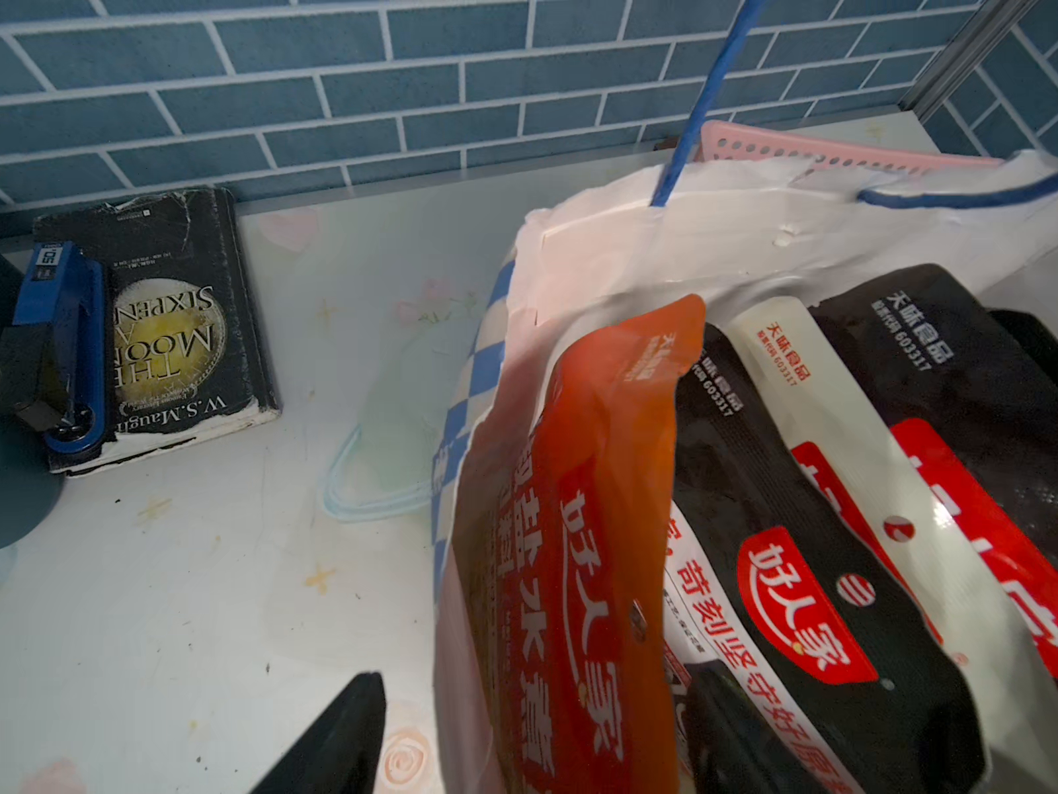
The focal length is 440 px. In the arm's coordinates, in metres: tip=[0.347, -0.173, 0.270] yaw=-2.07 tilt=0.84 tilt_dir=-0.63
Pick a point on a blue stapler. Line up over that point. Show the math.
Blue stapler: pixel (58, 343)
Going straight down, the gripper lands at: (486, 626)
Offset right in the image ≈ -0.297 m
Offset up in the image ≈ 0.172 m
Image right, in the arm's axes = (cos(yaw), sin(yaw)) = (cos(-2.07), sin(-2.07)) = (-0.479, -0.878)
Image up, in the arm's axes = (-sin(yaw), cos(yaw)) = (0.878, -0.479)
Move = offset right * image right + offset up * image up = -0.297 * (-0.479, -0.878) + 0.172 * (0.878, -0.479) = (0.293, 0.178) m
Goal = tip + move = (0.347, -0.173) + (0.293, 0.178) = (0.640, 0.005) m
Distance to move = sqrt(0.293^2 + 0.178^2) = 0.343 m
Lined up before the move (within 0.02 m)? 0.343 >= 0.02, so no
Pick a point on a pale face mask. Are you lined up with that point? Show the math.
Pale face mask: pixel (387, 441)
Going straight down, the gripper lands at: (486, 626)
Offset right in the image ≈ -0.086 m
Offset up in the image ≈ 0.133 m
Image right, in the arm's axes = (cos(yaw), sin(yaw)) = (cos(-2.07), sin(-2.07)) = (-0.479, -0.878)
Image up, in the arm's axes = (-sin(yaw), cos(yaw)) = (0.878, -0.479)
Move = offset right * image right + offset up * image up = -0.086 * (-0.479, -0.878) + 0.133 * (0.878, -0.479) = (0.158, 0.012) m
Goal = tip + move = (0.347, -0.173) + (0.158, 0.012) = (0.505, -0.161) m
Distance to move = sqrt(0.158^2 + 0.012^2) = 0.158 m
Lined up (within 0.02 m)? 0.158 >= 0.02, so no
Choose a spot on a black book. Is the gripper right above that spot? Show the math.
Black book: pixel (168, 310)
Going straight down, the gripper lands at: (486, 626)
Offset right in the image ≈ -0.265 m
Offset up in the image ≈ 0.225 m
Image right, in the arm's axes = (cos(yaw), sin(yaw)) = (cos(-2.07), sin(-2.07)) = (-0.479, -0.878)
Image up, in the arm's axes = (-sin(yaw), cos(yaw)) = (0.878, -0.479)
Move = offset right * image right + offset up * image up = -0.265 * (-0.479, -0.878) + 0.225 * (0.878, -0.479) = (0.324, 0.125) m
Goal = tip + move = (0.347, -0.173) + (0.324, 0.125) = (0.671, -0.048) m
Distance to move = sqrt(0.324^2 + 0.125^2) = 0.347 m
Lined up (within 0.02 m)? 0.347 >= 0.02, so no
